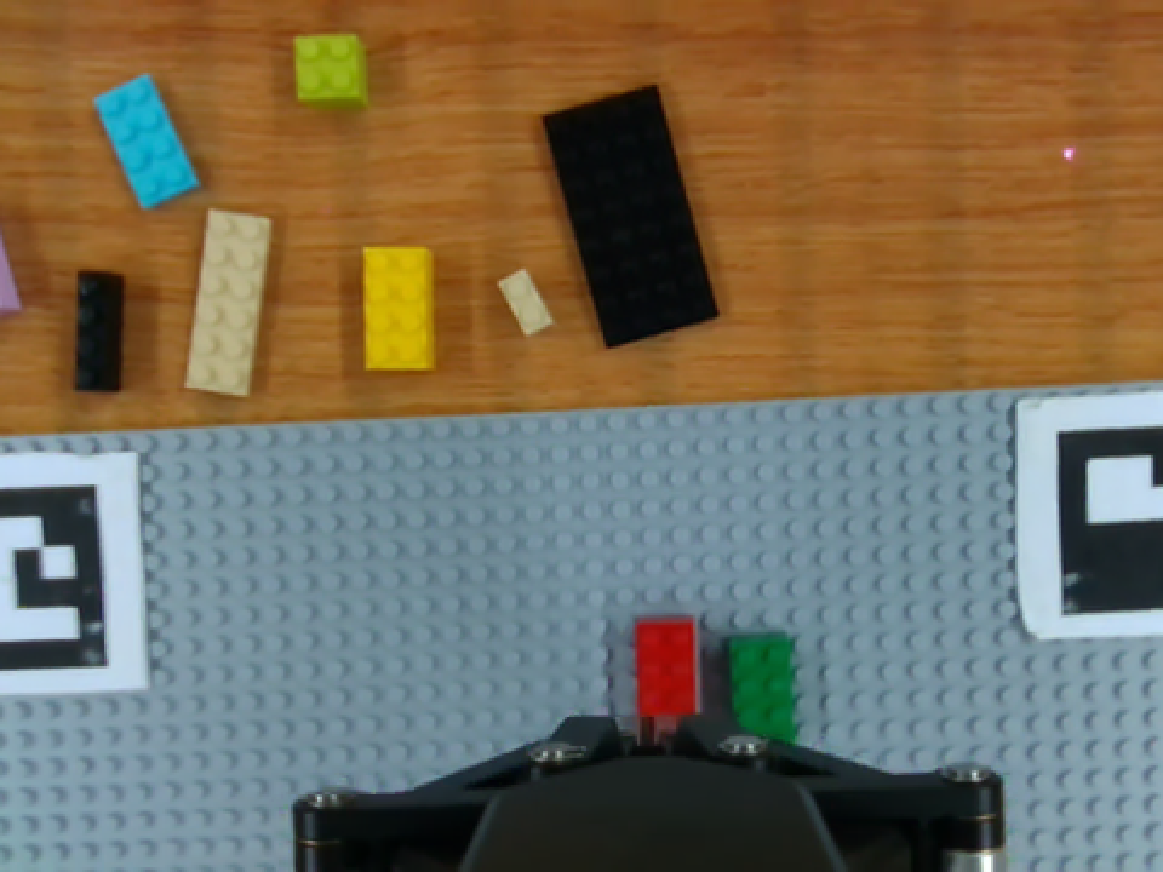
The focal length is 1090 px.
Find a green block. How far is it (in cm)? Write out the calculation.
Position in the image: (333, 56)
Endpoints: (296, 71), (364, 71)
Span in pixels = 364 − 296 = 68 px
Actual span ≈ 1.7 cm
Distance from the camera = focal length × actual span ÷ span in pixels = 1090 × 1.7 ÷ 68 = 27.2 cm
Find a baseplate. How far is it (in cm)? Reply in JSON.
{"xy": [408, 568], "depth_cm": 30.1}
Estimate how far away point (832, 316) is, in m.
0.30
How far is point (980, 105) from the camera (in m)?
0.30
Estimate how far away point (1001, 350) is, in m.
0.30
